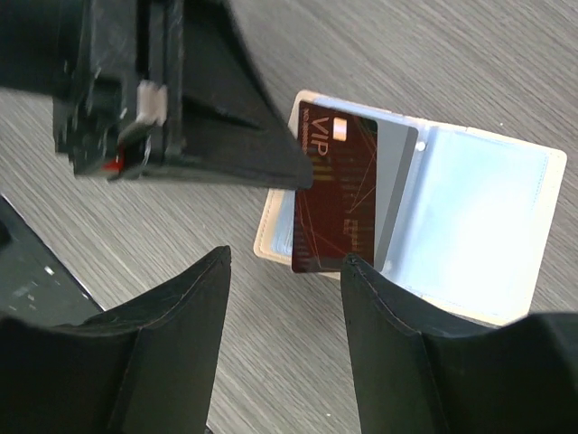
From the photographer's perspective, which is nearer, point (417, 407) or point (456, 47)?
point (417, 407)

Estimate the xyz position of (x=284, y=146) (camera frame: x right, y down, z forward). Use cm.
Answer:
(-0.2, -3.1, 15.6)

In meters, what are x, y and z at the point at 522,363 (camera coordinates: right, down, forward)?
(0.026, 0.016, 0.038)

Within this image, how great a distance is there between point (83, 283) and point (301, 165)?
16.3cm

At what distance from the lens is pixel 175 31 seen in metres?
0.11

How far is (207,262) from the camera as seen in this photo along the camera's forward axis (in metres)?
0.13

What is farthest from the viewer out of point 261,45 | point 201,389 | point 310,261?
point 261,45

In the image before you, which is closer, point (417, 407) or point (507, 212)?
point (417, 407)

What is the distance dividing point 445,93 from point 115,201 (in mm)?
215

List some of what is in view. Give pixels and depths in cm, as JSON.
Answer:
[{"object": "maroon card", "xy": [334, 199], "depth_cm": 18.7}]

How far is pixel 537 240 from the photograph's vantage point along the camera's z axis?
19.3cm

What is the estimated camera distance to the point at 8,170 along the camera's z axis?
23.4cm

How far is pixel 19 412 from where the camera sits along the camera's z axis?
0.04 meters

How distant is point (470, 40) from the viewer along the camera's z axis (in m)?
0.21

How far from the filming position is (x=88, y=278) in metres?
0.22

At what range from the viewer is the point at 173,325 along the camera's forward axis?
0.257 ft

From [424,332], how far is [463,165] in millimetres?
156

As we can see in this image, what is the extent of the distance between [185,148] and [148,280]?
12.8 cm
